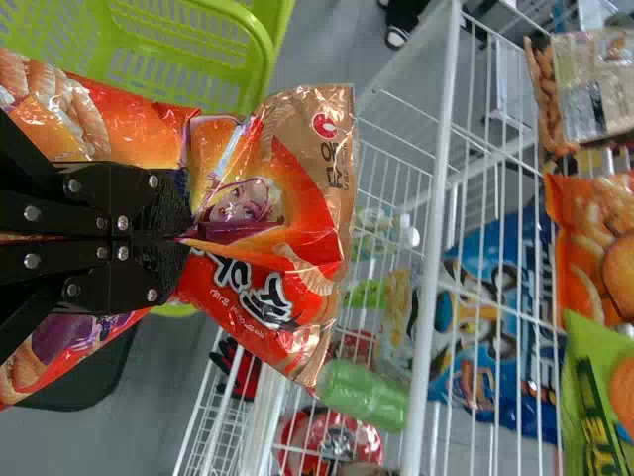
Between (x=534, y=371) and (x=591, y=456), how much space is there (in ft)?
0.345

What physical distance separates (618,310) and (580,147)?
0.548 feet

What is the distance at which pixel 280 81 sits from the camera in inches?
58.98

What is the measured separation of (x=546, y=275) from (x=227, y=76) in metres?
0.473

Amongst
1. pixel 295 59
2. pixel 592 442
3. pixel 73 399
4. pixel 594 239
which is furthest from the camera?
pixel 295 59

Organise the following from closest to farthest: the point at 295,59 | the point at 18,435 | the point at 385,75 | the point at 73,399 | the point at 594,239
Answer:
the point at 594,239 → the point at 385,75 → the point at 73,399 → the point at 18,435 → the point at 295,59

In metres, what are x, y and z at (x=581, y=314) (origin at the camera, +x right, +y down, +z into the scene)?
(0.235, 0.072, 0.351)

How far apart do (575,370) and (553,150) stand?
222 mm

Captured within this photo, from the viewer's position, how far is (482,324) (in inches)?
17.79

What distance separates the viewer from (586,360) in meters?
0.317

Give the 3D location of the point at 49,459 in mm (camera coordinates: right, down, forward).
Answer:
(-653, 538, 929)

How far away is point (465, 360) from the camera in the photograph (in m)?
0.445

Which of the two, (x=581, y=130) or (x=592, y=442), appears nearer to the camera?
(x=592, y=442)

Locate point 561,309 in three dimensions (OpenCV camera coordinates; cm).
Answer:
(22.3, 6.9, 36.1)

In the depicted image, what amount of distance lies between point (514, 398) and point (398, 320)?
0.177 m

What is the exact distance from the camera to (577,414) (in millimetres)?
311

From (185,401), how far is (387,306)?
0.749 m

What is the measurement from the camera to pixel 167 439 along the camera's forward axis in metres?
1.013

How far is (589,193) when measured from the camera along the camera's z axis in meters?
0.364

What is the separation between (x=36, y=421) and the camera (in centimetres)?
93.9

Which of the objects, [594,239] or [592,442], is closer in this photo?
[592,442]

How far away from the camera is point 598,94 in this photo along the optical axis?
1.260 feet

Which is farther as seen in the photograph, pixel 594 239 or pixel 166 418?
pixel 166 418
